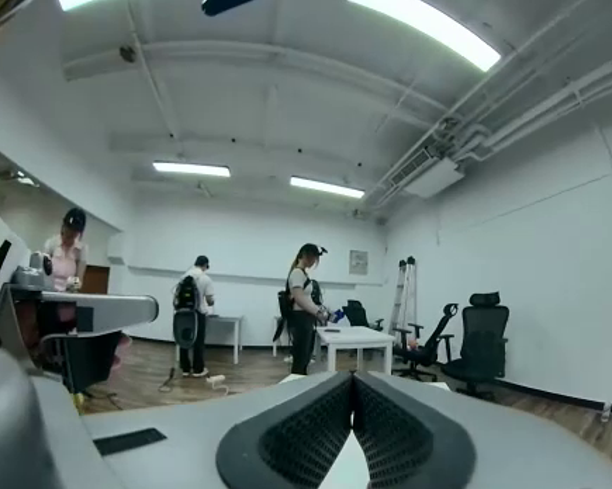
camera to the surface at (x=389, y=207) distance pls
A rough figure will do. around 4.7 meters
camera to the surface at (x=248, y=360) distance pls
A rough figure will do. around 3.3 meters
camera to the surface at (x=263, y=298) distance pls
A rough figure will do. around 4.3 meters
camera to the surface at (x=255, y=172) distance pls
A rough figure will do. around 4.1 meters
camera to the surface at (x=213, y=87) distance pls
A rough figure will do. around 2.4 meters
camera to the surface at (x=165, y=266) distance pls
A rough figure will do. around 4.1 meters
What's the distance to the surface at (x=501, y=115) from the camera position? A rough figure will do. around 1.8 meters
From the surface at (x=248, y=360), how far is the surface at (x=255, y=172)? A rough figure will do. around 3.4 meters
